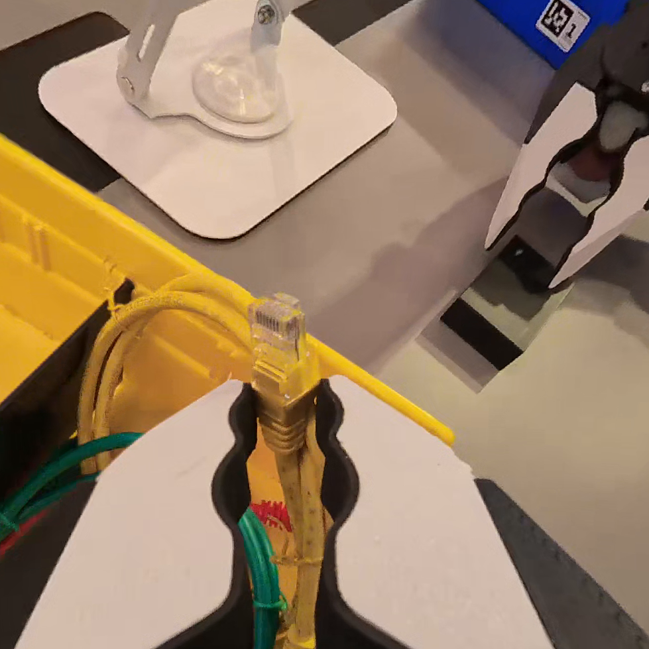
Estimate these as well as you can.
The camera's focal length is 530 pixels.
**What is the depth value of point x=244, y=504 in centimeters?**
Looking through the camera, point x=244, y=504 is about 10.1 centimetres away.

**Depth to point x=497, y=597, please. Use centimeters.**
Looking through the camera, point x=497, y=597 is about 6.8 centimetres away.

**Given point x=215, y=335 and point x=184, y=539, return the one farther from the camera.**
Looking at point x=215, y=335 and point x=184, y=539, the one further back is point x=215, y=335.

